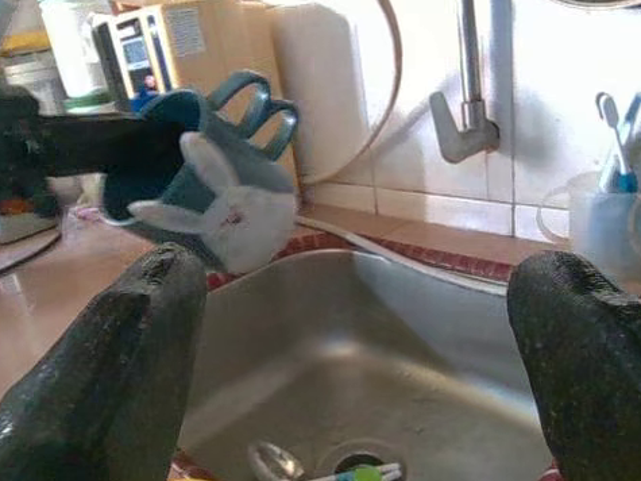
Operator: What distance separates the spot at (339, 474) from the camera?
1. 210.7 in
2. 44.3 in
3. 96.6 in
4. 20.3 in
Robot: 4.
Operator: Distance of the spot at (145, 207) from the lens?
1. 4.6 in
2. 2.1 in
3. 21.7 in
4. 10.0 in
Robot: 4.
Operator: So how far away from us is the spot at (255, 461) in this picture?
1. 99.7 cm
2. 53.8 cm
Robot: 2.
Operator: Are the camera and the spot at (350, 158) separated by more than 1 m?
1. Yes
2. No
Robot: 2.
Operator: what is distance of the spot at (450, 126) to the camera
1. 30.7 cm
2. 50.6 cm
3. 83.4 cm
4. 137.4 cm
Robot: 2.
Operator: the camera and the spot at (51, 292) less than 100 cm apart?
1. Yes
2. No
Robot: 1.
